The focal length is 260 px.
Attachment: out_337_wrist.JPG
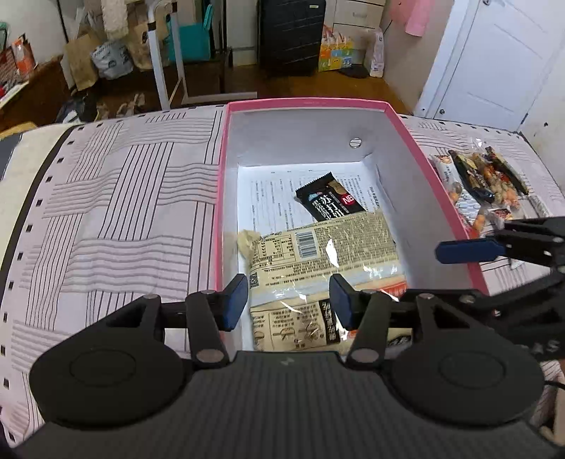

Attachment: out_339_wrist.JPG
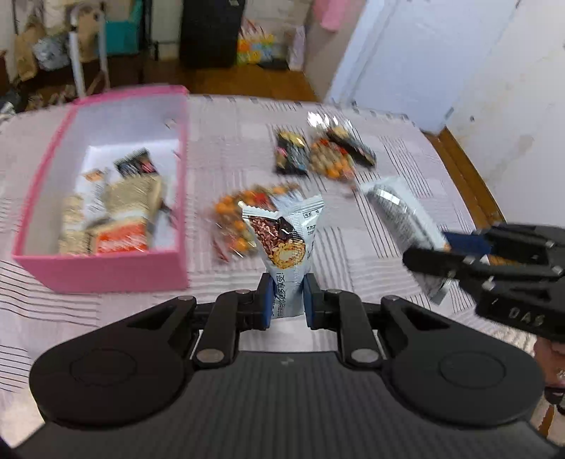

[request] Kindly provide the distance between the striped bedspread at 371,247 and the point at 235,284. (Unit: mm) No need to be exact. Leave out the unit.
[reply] 219
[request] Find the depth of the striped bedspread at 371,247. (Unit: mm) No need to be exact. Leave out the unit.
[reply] 405
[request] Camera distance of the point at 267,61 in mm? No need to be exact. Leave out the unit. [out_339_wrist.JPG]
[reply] 1622
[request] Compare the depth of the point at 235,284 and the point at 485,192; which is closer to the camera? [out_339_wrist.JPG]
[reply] point at 235,284
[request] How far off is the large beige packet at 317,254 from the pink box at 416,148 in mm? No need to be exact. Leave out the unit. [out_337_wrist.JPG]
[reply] 160
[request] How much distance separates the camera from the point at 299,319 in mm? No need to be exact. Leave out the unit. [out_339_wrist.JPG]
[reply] 317
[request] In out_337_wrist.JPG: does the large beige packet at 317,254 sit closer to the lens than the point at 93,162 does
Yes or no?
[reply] Yes
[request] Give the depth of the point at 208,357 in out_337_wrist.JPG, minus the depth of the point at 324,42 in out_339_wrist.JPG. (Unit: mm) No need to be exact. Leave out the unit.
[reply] -1280
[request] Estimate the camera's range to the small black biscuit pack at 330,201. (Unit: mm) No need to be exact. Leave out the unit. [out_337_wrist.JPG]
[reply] 329
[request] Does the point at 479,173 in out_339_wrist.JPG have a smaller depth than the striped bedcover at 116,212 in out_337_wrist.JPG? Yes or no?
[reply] No
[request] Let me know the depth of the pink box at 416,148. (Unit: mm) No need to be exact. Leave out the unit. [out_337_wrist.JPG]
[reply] 259
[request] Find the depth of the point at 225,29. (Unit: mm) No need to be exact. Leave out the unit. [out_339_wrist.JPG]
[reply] 1215
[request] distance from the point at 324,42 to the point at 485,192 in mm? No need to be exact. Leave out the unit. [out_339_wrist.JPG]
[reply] 1413
